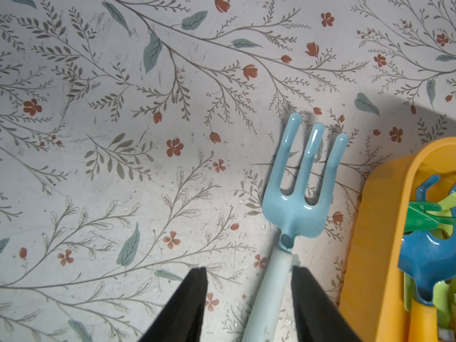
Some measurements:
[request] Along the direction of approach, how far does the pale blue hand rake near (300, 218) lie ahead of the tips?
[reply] Approx. 87 millimetres.
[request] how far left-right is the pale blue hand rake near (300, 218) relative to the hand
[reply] Right by 51 millimetres.
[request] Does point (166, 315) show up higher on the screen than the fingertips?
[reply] No.
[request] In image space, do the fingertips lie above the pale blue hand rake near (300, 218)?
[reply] No.
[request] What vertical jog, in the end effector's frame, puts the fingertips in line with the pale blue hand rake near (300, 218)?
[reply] Down by 43 millimetres.
